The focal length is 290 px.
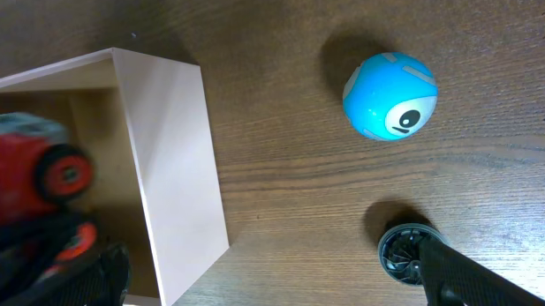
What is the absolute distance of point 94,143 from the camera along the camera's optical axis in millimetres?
333

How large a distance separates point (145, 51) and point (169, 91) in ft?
0.330

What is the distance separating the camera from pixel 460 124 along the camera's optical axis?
0.218 meters

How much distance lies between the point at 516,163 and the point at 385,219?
10.2 cm

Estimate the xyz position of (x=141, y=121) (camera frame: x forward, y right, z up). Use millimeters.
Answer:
(195, -90, 22)

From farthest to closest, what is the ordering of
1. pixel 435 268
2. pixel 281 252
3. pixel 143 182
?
pixel 281 252, pixel 143 182, pixel 435 268

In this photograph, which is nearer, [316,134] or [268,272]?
[316,134]

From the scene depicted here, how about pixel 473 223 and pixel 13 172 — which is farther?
pixel 473 223

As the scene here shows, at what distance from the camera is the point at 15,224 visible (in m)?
0.141

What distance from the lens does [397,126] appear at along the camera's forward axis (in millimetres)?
182

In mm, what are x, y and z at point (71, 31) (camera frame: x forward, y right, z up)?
(320, -229, 139)

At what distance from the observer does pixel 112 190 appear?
335mm

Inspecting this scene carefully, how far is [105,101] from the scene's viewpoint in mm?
318

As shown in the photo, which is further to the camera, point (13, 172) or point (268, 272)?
point (268, 272)

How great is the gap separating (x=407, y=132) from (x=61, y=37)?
1.252ft

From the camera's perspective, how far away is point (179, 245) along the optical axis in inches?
8.63

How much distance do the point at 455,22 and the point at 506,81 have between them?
5.6 centimetres

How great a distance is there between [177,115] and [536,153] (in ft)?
0.887

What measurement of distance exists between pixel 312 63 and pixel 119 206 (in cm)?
27.3

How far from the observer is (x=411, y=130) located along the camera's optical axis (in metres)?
0.186

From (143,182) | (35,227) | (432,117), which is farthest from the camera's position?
(432,117)

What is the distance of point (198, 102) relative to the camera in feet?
0.879

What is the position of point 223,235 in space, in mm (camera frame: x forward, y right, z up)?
(289, -49, -83)
